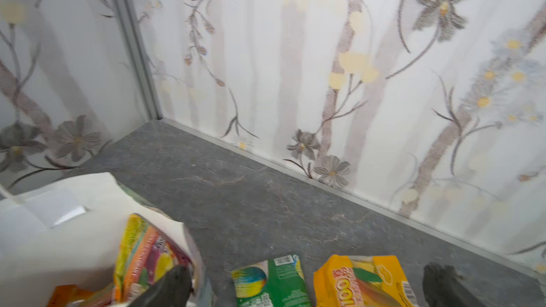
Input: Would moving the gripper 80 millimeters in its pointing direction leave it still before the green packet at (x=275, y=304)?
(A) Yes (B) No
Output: (A)
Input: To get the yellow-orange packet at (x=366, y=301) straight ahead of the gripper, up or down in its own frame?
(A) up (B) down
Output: (B)
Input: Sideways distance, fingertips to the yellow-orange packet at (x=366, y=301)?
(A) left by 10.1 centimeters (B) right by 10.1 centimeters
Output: (B)
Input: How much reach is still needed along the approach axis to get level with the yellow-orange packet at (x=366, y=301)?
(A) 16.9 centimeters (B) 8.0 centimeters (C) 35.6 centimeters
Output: (A)
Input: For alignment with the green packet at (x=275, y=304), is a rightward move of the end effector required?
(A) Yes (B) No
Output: (B)
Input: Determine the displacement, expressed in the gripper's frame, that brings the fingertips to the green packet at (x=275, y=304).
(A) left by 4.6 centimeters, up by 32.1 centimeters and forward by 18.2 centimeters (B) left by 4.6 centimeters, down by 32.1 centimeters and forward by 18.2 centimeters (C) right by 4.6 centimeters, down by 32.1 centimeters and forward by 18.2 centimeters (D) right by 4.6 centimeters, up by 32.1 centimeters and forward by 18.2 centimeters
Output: (B)
